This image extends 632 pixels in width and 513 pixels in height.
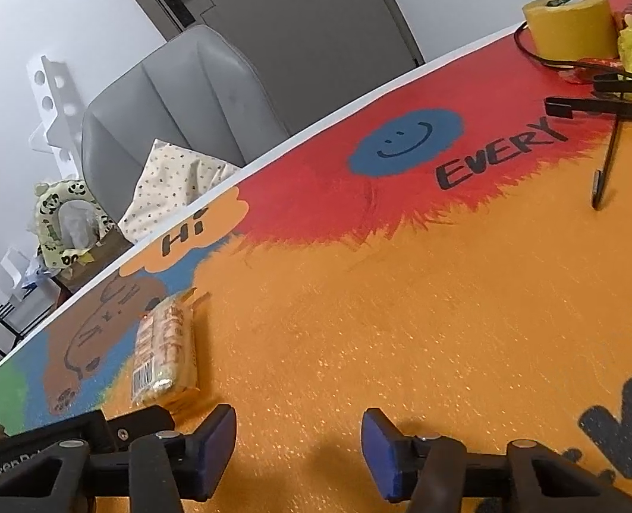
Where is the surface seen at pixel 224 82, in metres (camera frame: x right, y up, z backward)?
(-0.179, 0.355, -0.838)

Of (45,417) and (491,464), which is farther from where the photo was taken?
(45,417)

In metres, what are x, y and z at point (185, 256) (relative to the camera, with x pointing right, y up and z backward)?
(-0.110, 0.001, -0.366)

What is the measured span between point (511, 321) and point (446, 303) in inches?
1.32

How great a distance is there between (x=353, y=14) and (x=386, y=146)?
1.58 meters

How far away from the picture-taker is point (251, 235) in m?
0.33

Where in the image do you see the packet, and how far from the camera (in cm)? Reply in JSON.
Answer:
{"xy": [166, 354], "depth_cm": 23.3}

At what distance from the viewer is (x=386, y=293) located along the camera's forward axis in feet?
0.72

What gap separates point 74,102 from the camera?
1.54 metres

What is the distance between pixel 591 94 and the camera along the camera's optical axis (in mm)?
255

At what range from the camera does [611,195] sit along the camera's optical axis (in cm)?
18.8

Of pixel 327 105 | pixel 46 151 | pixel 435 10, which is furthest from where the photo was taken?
pixel 327 105

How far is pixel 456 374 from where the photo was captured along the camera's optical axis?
16.6cm

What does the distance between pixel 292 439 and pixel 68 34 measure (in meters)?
1.82

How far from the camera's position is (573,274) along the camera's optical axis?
0.17 metres

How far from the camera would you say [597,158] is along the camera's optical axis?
0.21 metres

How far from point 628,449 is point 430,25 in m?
1.66

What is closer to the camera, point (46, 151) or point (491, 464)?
point (491, 464)
